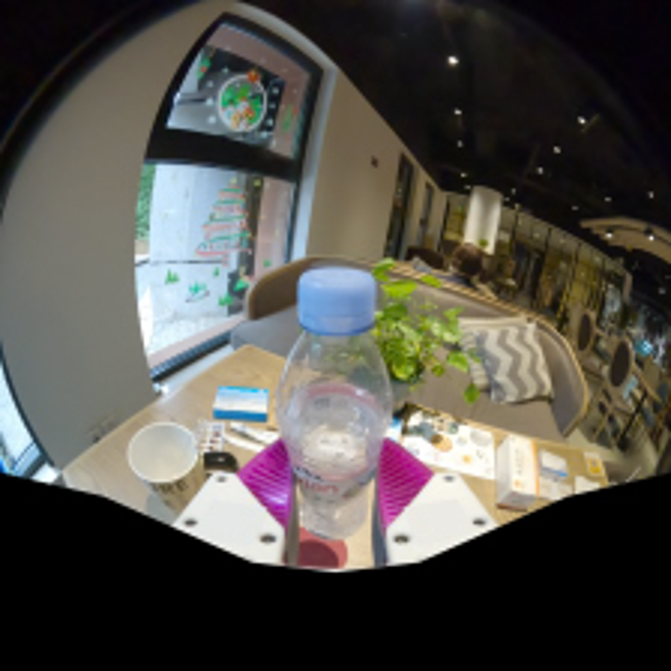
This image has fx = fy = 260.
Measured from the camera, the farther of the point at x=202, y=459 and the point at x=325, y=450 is the point at x=202, y=459.
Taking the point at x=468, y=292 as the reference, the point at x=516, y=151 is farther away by 0.95 m.
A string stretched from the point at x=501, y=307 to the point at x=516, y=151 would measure 3.17 m.
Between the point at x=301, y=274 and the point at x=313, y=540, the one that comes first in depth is the point at x=313, y=540.
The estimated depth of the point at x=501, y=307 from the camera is 1.25 m.
